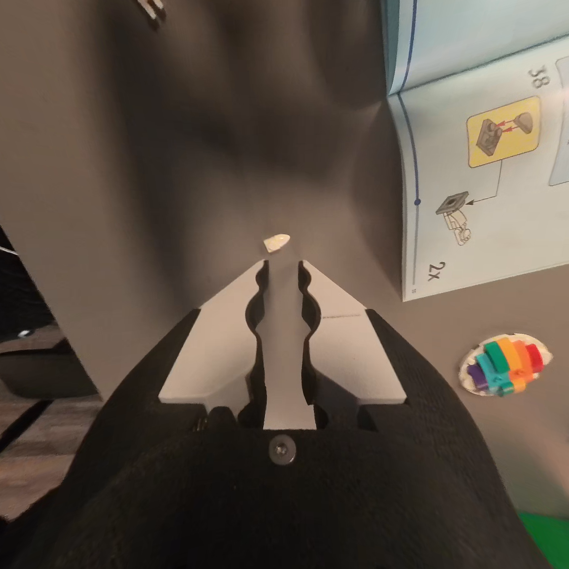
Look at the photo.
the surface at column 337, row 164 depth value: 13.3 centimetres
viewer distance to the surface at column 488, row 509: 4.5 centimetres
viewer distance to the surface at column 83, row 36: 11.1 centimetres
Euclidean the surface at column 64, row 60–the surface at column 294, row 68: 11.1 centimetres
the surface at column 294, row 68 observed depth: 11.5 centimetres
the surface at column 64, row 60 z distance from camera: 11.5 centimetres
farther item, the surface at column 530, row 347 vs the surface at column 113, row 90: the surface at column 530, row 347
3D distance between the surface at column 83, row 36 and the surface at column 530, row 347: 32.9 centimetres
